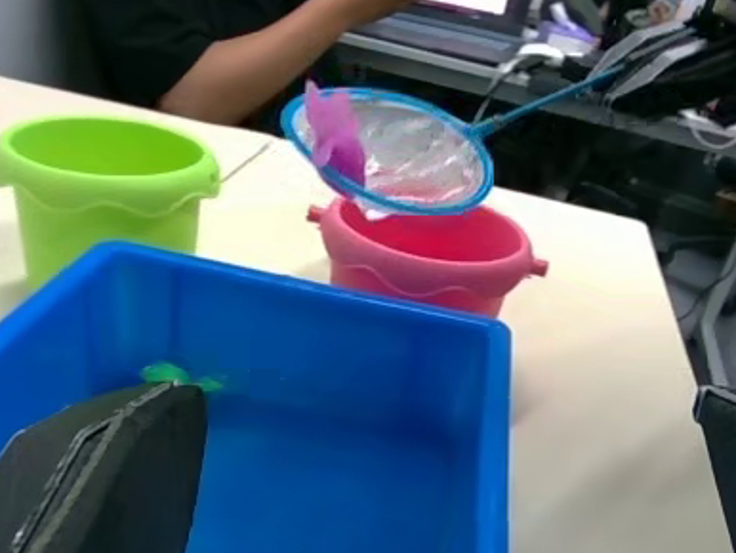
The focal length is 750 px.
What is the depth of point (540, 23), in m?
1.432
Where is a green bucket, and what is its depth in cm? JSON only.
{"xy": [92, 178], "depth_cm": 37.2}
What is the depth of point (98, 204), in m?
0.376
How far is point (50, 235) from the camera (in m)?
0.393
